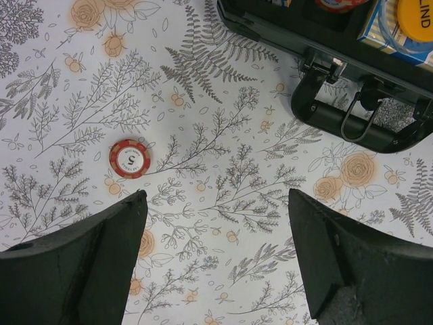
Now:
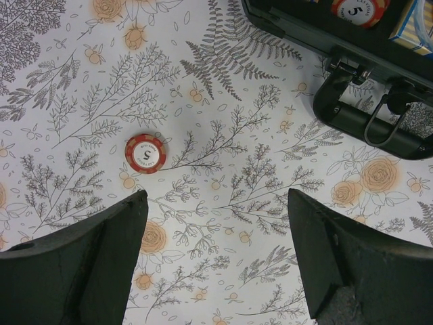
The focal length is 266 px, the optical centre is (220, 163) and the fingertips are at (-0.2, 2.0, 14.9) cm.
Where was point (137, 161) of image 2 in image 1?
[121, 167]
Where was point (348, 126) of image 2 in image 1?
[325, 124]
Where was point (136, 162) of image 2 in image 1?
[121, 168]
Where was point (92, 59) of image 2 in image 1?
[72, 68]
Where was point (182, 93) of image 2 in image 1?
[163, 98]
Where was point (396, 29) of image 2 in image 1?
[362, 30]
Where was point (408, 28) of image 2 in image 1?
[374, 29]
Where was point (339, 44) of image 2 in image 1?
[312, 45]
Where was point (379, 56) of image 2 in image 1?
[350, 56]
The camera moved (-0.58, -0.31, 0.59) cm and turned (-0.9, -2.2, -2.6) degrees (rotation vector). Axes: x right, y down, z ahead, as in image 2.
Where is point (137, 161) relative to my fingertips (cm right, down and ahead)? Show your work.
Match in image 1: (121, 167)
Lens distortion: small
Without the rotation = (121, 167) rotated by (0.9, 2.2, 2.6) degrees = (132, 159)
Parallax in x = 132 - 137 = -5 px, too small to triangulate
Depth: about 26.8 cm
Right of the camera = (x - centre x) * depth / focal length = (137 - 220) * 26.8 / 266 = -8.4 cm
Down from the camera = (y - centre y) * depth / focal length = (161 - 163) * 26.8 / 266 = -0.2 cm
Offset = (right, down, depth) - fingertips = (-8.4, -0.2, 26.8) - (-0.2, 2.0, 14.9) = (-8.2, -2.2, 11.9) cm
Between the fingers? no
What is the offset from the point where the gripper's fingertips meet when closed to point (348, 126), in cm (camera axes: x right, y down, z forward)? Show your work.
Match in image 1: (325, 124)
Lens distortion: small
Without the rotation = (325, 124) rotated by (0.9, 2.2, 2.6) degrees = (339, 124)
Parallax in x = 339 - 348 = -9 px, too small to triangulate
Depth: about 25.7 cm
Right of the camera = (x - centre x) * depth / focal length = (348 - 220) * 25.7 / 266 = 12.4 cm
Down from the camera = (y - centre y) * depth / focal length = (126 - 163) * 25.7 / 266 = -3.6 cm
Offset = (right, down, depth) - fingertips = (12.4, -3.6, 25.7) - (-0.2, 2.0, 14.9) = (12.6, -5.6, 10.8) cm
Between the fingers? no
